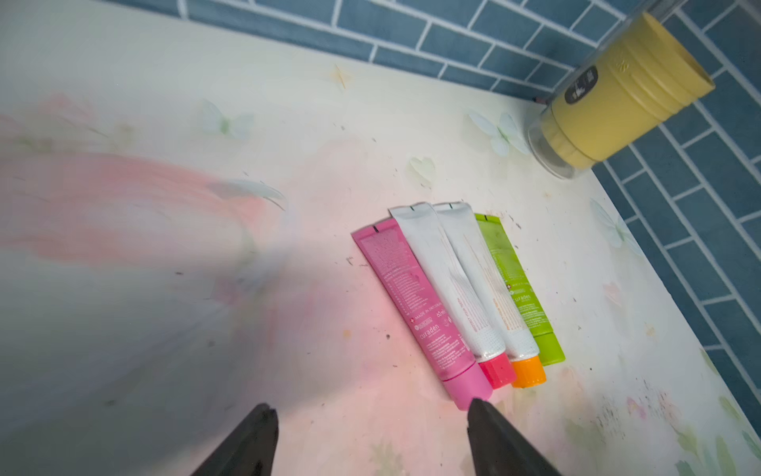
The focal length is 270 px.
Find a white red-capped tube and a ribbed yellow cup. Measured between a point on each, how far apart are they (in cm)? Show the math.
White red-capped tube: pixel (445, 280), depth ~ 21.7 cm
Ribbed yellow cup: pixel (609, 107), depth ~ 32.6 cm
Gap across the image ~ 29.8 cm
Depth gap = 32.6 - 21.7 = 10.9 cm
Total distance = sqrt(gap across the image**2 + depth gap**2) = sqrt(29.8**2 + 10.9**2) = 31.7 cm
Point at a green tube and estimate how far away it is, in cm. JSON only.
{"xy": [514, 284], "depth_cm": 24.8}
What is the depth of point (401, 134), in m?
0.30
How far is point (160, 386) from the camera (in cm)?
14.2
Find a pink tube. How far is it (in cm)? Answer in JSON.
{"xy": [411, 296], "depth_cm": 20.5}
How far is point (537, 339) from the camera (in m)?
0.23
